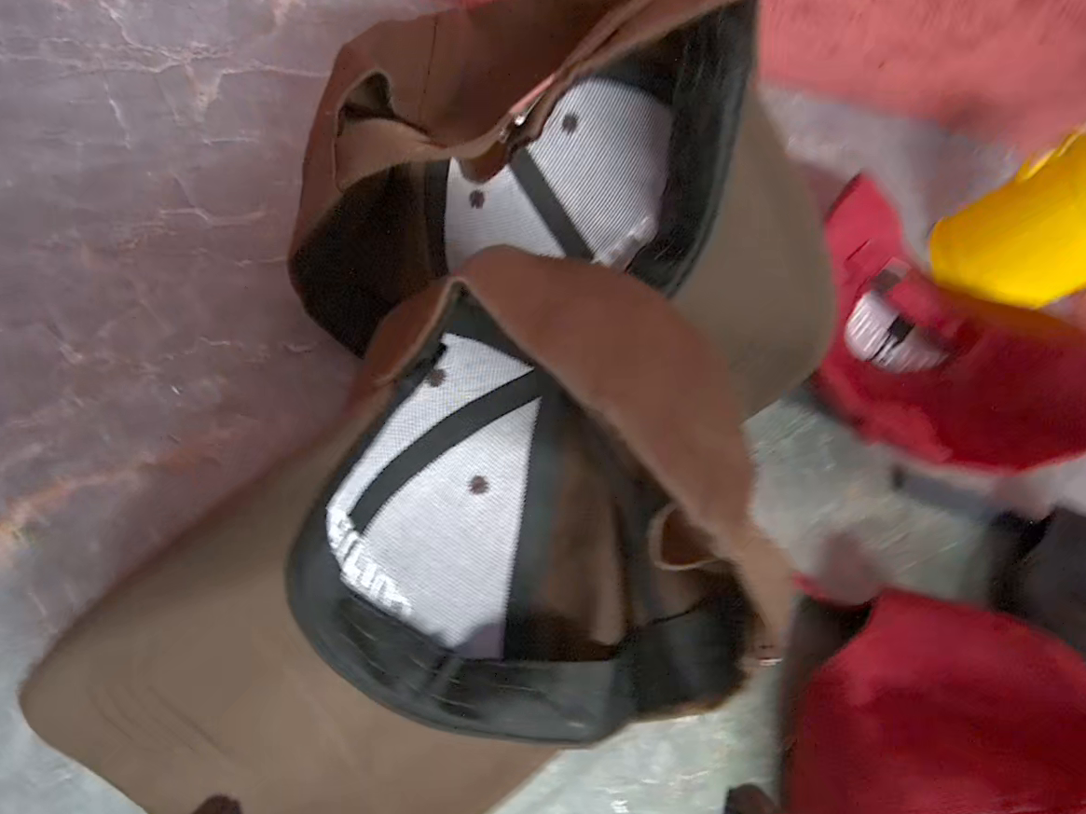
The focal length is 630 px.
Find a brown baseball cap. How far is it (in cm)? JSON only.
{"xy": [474, 87], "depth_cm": 22.6}
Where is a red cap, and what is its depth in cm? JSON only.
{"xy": [984, 790], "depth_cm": 26.1}
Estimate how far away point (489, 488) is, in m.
0.299
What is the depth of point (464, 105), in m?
0.222
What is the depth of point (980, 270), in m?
0.480
